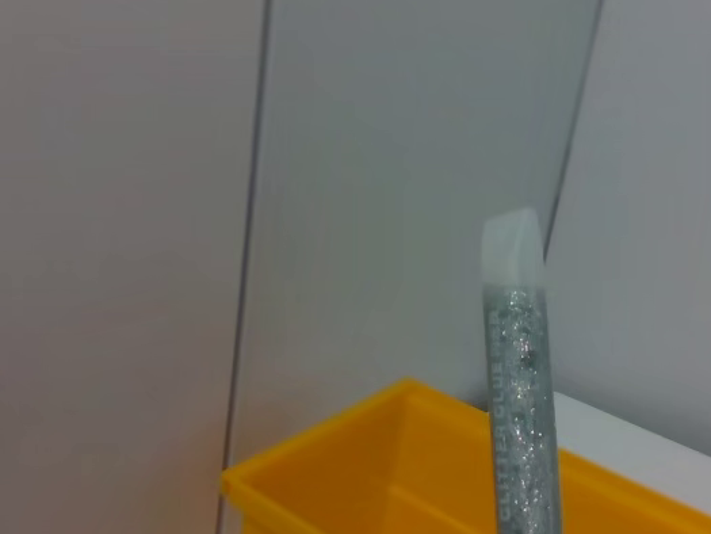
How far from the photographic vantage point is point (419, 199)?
1.694 feet

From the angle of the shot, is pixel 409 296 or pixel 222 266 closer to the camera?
pixel 222 266

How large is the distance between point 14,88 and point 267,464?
18.1 cm

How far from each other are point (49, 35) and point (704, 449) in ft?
2.09

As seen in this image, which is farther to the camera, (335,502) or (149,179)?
(335,502)

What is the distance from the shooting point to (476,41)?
1.698 ft

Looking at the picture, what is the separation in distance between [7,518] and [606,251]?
549 millimetres

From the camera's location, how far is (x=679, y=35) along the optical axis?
0.66 metres

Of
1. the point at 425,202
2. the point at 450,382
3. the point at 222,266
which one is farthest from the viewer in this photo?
the point at 450,382

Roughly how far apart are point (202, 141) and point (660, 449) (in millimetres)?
485

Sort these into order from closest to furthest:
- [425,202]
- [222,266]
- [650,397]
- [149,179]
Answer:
[149,179] → [222,266] → [425,202] → [650,397]

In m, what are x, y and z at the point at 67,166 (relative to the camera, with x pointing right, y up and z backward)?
(-0.103, 0.036, -0.292)

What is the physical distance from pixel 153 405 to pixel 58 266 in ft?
0.30

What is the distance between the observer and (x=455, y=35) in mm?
494

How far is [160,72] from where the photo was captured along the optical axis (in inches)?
12.38

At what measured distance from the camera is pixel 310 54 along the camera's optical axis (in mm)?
385

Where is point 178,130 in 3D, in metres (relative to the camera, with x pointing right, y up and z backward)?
(-0.071, 0.055, -0.331)

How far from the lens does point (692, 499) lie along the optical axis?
604 millimetres

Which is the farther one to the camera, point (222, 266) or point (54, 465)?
point (222, 266)

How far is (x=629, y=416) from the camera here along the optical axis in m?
0.75

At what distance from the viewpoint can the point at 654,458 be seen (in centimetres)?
65.0

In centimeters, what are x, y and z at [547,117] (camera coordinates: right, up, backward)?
(15.2, 11.9, -66.0)

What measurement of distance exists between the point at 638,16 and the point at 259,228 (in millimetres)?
431
